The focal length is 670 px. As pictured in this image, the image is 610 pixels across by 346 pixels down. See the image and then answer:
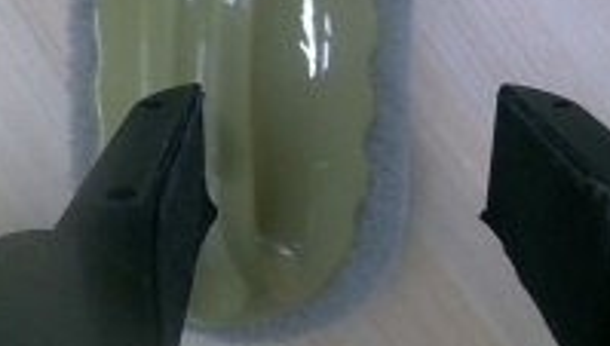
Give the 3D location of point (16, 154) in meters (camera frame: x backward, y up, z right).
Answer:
(-0.182, 0.005, -0.079)

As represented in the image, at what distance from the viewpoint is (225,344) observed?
0.190 meters

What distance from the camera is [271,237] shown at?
147 millimetres

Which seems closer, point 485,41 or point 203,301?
point 203,301

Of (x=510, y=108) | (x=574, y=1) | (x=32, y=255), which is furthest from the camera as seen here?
(x=574, y=1)

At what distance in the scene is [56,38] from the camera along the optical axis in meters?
0.173

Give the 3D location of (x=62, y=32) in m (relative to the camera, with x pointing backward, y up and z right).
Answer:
(-0.173, 0.038, -0.065)

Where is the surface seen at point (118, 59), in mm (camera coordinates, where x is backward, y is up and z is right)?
(-142, 25, -40)

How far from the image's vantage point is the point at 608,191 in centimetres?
7.3

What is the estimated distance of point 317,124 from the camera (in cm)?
14.4

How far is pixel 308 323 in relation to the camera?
0.163 metres

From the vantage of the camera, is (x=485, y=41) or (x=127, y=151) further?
(x=485, y=41)

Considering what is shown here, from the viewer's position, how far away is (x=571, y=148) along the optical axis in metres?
0.082

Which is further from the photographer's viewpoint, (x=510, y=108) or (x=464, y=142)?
(x=464, y=142)

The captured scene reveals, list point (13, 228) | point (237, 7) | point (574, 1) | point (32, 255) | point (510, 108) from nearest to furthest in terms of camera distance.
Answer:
point (32, 255)
point (510, 108)
point (237, 7)
point (574, 1)
point (13, 228)

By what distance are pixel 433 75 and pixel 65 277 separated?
12.2 cm

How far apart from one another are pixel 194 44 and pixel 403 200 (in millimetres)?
64

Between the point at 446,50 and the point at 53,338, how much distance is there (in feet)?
0.429

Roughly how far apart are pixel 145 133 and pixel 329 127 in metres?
0.064

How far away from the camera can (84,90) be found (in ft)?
0.577

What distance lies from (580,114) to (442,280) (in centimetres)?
9.7

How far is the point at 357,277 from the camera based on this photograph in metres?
0.160
